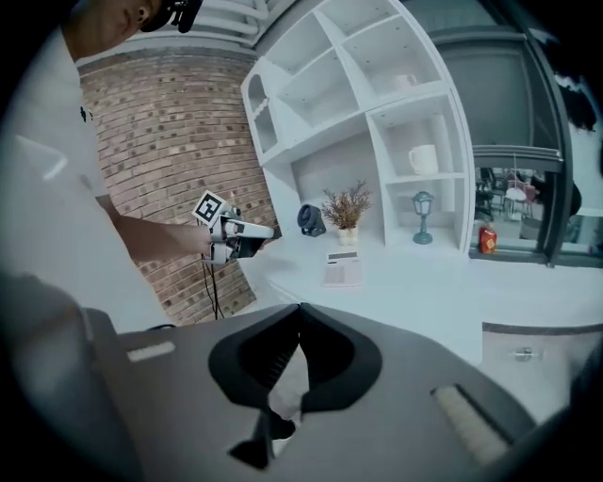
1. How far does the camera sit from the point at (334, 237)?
754 mm
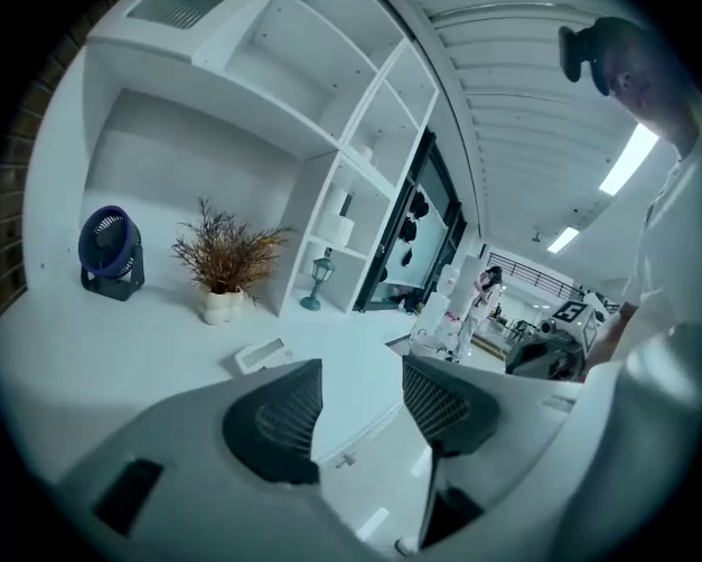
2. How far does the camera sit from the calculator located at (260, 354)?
277 mm
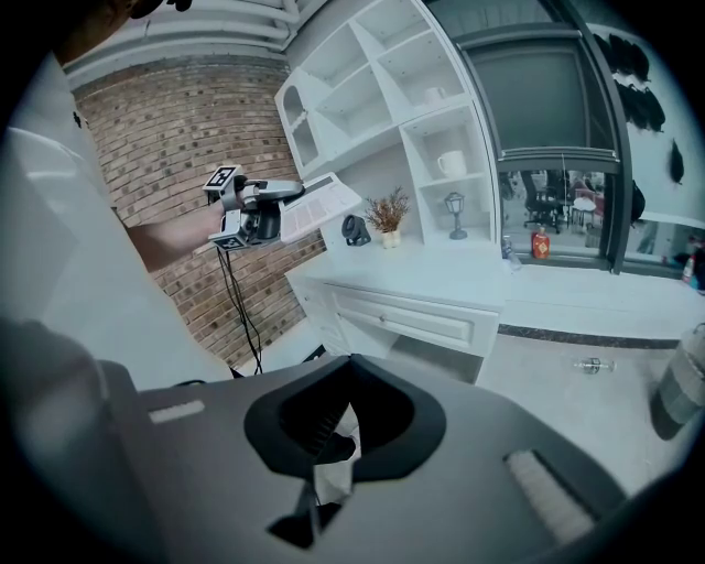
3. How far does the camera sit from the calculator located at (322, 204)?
230 mm
